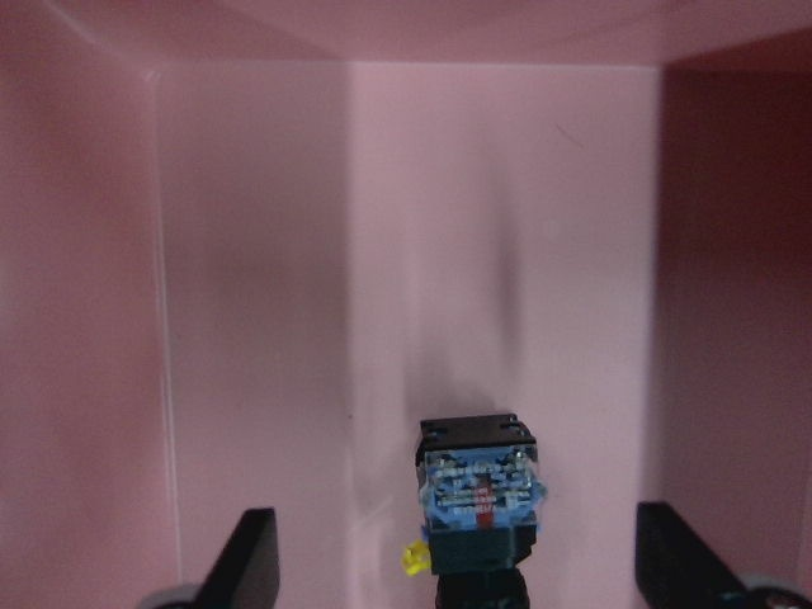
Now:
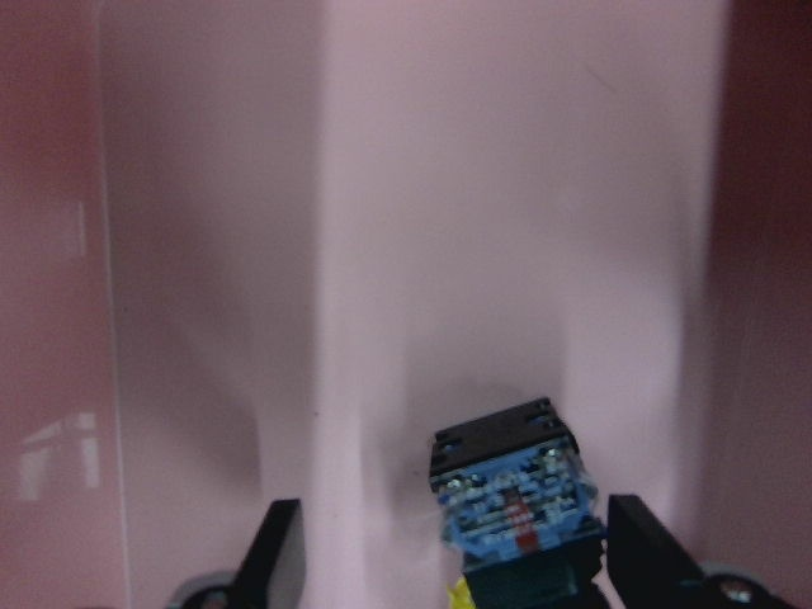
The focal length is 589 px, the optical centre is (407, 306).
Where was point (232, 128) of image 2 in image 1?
[231, 181]
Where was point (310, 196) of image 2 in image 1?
[300, 236]
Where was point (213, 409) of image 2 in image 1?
[218, 427]
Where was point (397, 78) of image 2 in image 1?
[372, 136]
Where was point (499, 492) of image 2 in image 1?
[475, 475]
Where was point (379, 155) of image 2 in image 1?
[360, 200]
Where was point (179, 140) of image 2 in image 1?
[182, 191]
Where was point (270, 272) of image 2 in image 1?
[267, 303]
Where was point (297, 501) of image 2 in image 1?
on the gripper
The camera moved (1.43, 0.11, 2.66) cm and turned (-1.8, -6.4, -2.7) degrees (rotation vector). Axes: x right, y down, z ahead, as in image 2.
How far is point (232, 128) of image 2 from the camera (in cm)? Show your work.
Match in image 1: (231, 181)
Lens distortion: small
With the camera's turn undone = (231, 181) rotated by (1.8, 6.4, 2.7) degrees = (306, 159)
Parallax in x = 306 - 232 = 74 px
Pixels from centre = 306 - 407 = -101 px
Depth = (focal length × move right - pixels from centre × move ahead) / parallax = (589 × 1.43 - (-101) × 2.66) / 74 = (842.27 - (-268.66)) / 74 = 1110.93 / 74 = 15.0 cm
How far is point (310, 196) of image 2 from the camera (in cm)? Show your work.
Match in image 1: (300, 236)
Lens distortion: small
With the camera's turn undone = (300, 236) rotated by (1.8, 6.4, 2.7) degrees = (370, 215)
Parallax in x = 370 - 310 = 60 px
Pixels from centre = 370 - 407 = -37 px
Depth = (focal length × move right - pixels from centre × move ahead) / parallax = (589 × 1.43 - (-37) × 2.66) / 60 = (842.27 - (-98.42)) / 60 = 940.69 / 60 = 15.7 cm
